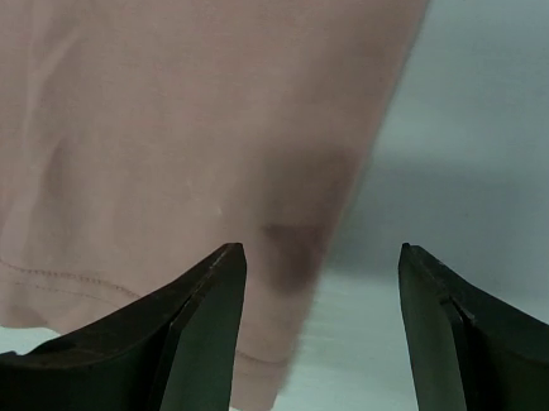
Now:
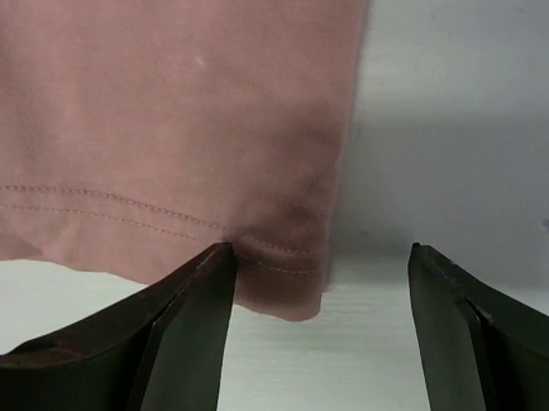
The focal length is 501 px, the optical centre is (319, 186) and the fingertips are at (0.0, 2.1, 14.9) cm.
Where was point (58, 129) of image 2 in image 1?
[91, 231]
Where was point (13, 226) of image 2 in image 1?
[32, 302]
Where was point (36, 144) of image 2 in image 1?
[69, 241]
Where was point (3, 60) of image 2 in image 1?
[62, 178]
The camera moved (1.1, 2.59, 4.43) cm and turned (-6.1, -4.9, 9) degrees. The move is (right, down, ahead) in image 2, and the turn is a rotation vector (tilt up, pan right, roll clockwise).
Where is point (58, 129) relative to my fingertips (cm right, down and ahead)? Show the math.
In image 1: (91, 231)
Lens distortion: small
Corrected for the turn = (91, 231) rotated by (6.1, 4.9, -9) degrees = (147, 208)
Disparity in x = 147 − 58 = 89 px
Pixels from centre = 147 − 319 = -172 px
Depth = (focal length × move right − pixels from centre × move ahead) / disparity = (501 × 1.1 − (-172) × 4.43) / 89 = (551.1 − (-761.96)) / 89 = 1313.06 / 89 = 14.8 cm
Right of the camera = (x − centre x) × depth / focal length = (58 − 319) × 14.8 / 501 = -7.7 cm
Down from the camera = (y − centre y) × depth / focal length = (129 − 186) × 14.8 / 501 = -1.7 cm
From the fingertips = (right, down, depth) − fingertips = (-7.7, -1.7, 14.8) − (0.0, 2.1, 14.9) = (-7.7, -3.8, -0.1) cm
Between the fingers? no
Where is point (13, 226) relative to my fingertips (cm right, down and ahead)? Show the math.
In image 1: (32, 302)
Lens distortion: small
Corrected for the turn = (32, 302) rotated by (6.1, 4.9, -9) degrees = (108, 281)
Disparity in x = 108 − 13 = 95 px
Pixels from centre = 108 − 319 = -211 px
Depth = (focal length × move right − pixels from centre × move ahead) / disparity = (501 × 1.1 − (-211) × 4.43) / 95 = (551.1 − (-934.73)) / 95 = 1485.83 / 95 = 15.6 cm
Right of the camera = (x − centre x) × depth / focal length = (13 − 319) × 15.6 / 501 = -9.5 cm
Down from the camera = (y − centre y) × depth / focal length = (226 − 186) × 15.6 / 501 = 1.2 cm
From the fingertips = (right, down, depth) − fingertips = (-9.5, 1.2, 15.6) − (0.0, 2.1, 14.9) = (-9.5, -0.9, 0.7) cm
Between the fingers? no
